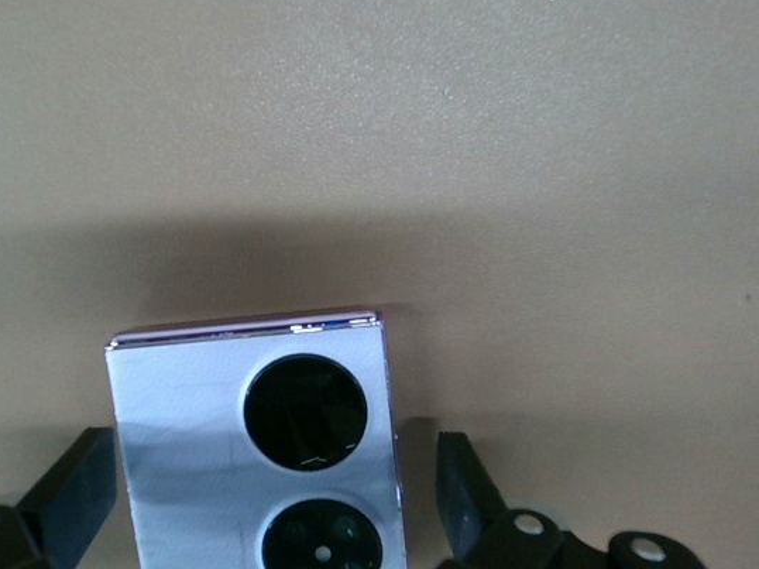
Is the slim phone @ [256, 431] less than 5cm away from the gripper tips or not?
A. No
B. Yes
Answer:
B
